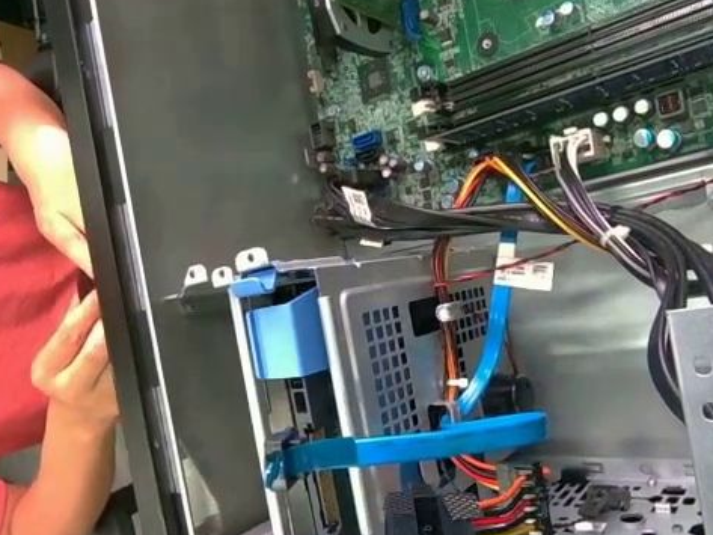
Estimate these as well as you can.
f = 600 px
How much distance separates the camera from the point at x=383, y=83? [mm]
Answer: The camera is 348 millimeters from the point at x=383, y=83.
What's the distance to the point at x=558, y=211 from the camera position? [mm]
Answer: Estimated at 234 millimeters.
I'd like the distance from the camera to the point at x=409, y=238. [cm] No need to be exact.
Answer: The depth is 28 centimeters.
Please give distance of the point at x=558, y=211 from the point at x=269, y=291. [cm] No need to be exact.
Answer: roughly 12 centimeters
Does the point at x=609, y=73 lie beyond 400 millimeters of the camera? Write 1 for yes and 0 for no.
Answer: 0
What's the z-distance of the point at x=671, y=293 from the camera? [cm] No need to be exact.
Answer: 19 centimeters, roughly.
